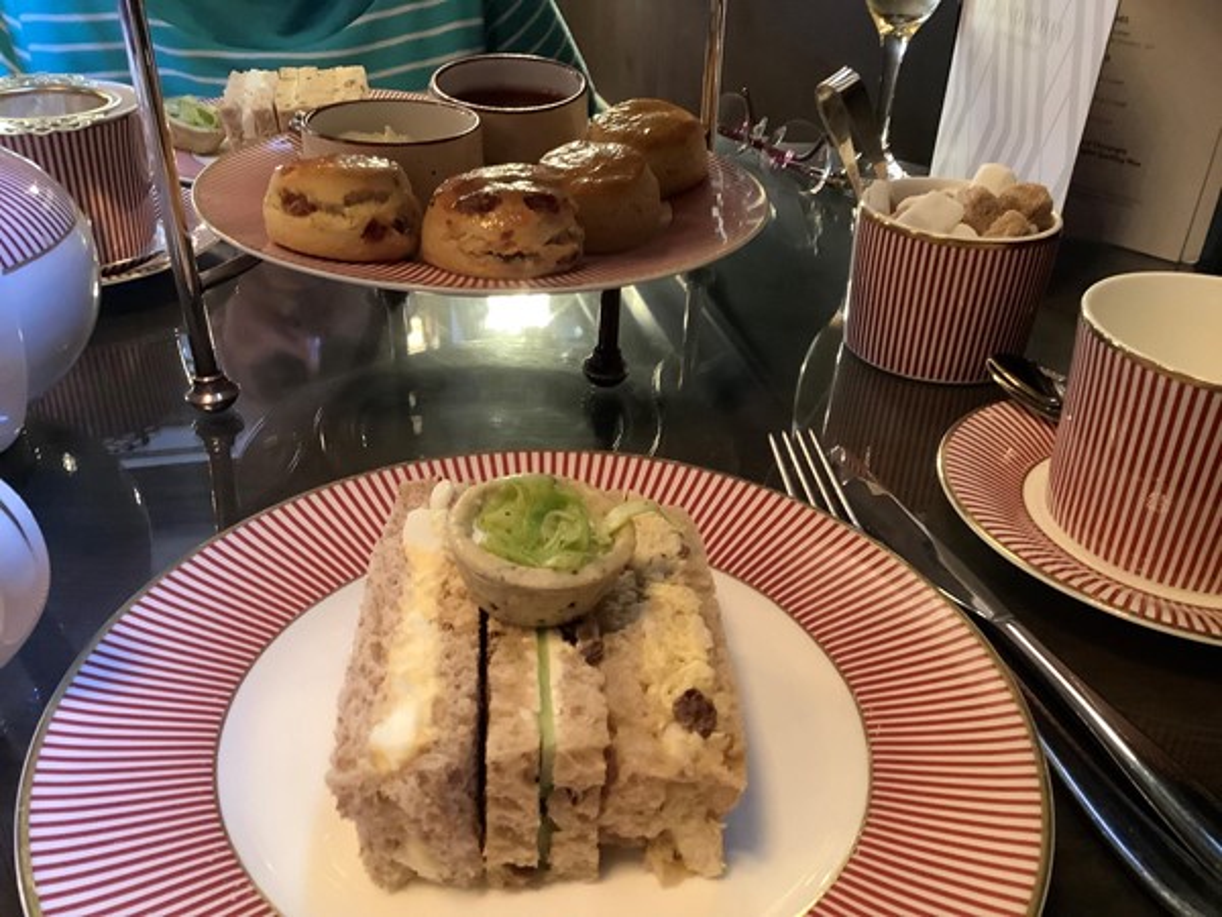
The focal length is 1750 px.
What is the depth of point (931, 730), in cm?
46.1
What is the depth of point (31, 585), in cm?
47.9
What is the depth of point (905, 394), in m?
0.655
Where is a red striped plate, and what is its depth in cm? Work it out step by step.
Position in the image: (660, 257)
Opposite edges: (204, 221), (754, 237)
Size in the image = sqrt((754 - 204)**2 + (237 - 221)**2) = 550 px
True size ~ 20.0 cm
Distance = focal length * true size / size in the image = 1750 * 20.0 / 550 = 63.6 cm
